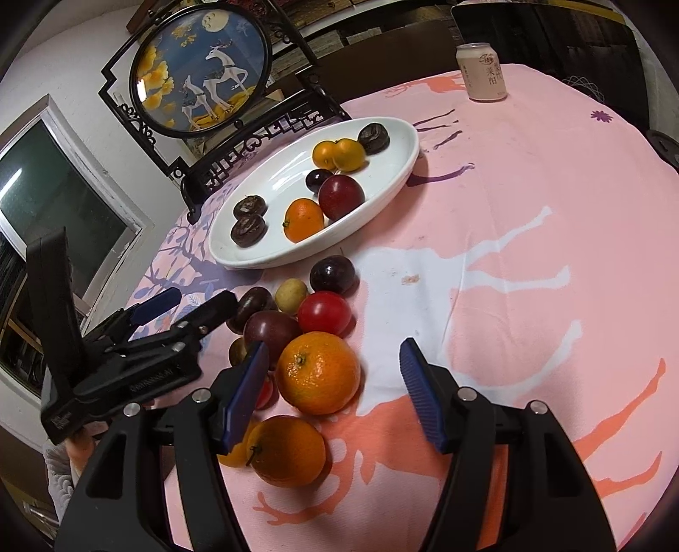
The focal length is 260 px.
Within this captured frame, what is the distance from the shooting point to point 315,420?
133 mm

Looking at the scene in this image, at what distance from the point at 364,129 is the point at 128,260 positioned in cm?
134.7

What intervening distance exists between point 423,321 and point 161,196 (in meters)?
1.52

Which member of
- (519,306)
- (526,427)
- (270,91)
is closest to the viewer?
(526,427)

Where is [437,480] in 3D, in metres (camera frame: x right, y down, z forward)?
(0.046, 0.092, 0.085)

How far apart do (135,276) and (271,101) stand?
1110 millimetres

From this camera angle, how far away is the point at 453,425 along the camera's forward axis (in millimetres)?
64

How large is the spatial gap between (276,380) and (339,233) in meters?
0.11

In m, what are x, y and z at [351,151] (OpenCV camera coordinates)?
(0.016, -0.132, 0.252)

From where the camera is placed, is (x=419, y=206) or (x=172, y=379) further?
(x=419, y=206)

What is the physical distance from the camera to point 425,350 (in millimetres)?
130

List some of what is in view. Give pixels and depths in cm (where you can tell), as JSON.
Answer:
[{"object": "white plate", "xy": [399, 170]}, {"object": "dark plum", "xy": [332, 275], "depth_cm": 16.7}, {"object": "pink drink can", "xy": [481, 72]}, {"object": "black stand", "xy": [203, 68]}, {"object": "red tomato", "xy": [324, 314], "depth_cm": 14.9}]

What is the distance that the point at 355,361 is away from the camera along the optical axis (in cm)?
13.1

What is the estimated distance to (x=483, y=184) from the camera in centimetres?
17.8

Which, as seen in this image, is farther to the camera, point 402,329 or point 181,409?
point 402,329

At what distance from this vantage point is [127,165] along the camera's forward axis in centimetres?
95.8

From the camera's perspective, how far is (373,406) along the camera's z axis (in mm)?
124

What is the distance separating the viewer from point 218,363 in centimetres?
19.7
